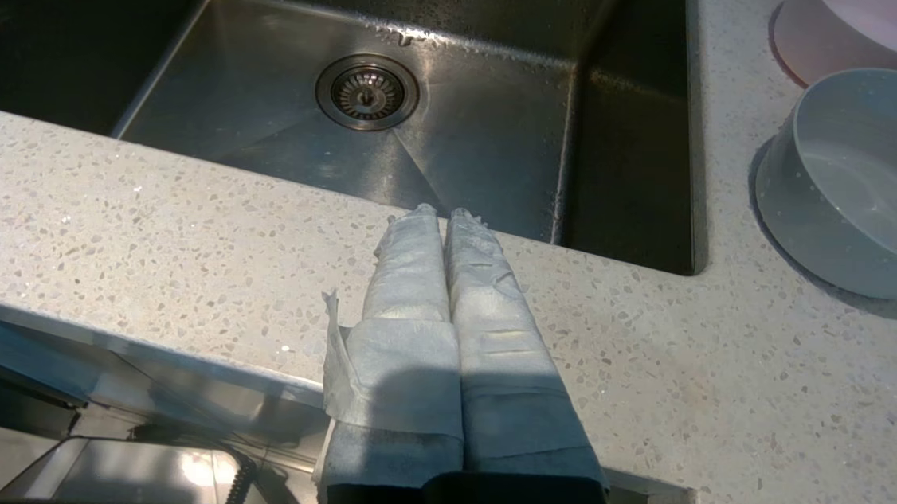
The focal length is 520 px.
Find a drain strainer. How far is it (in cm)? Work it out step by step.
Location: (367, 88)
Edge pixels: (316, 92), (417, 92)
Apparent span = 417 - 316 = 101 px
Actual span ~ 11.6 cm
Depth = focal length * actual span / apparent span = 520 * 11.6 / 101 = 59.7 cm
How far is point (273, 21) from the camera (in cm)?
63.7
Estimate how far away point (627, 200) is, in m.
0.389
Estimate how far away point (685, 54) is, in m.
0.369
